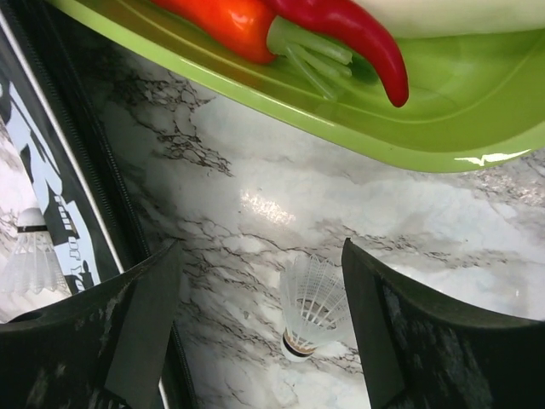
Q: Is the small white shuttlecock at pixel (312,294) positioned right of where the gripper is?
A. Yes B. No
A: A. Yes
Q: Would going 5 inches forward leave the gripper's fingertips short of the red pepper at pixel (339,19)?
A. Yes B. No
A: B. No
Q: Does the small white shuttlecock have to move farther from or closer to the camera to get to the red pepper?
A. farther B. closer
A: B. closer
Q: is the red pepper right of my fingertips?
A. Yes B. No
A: A. Yes
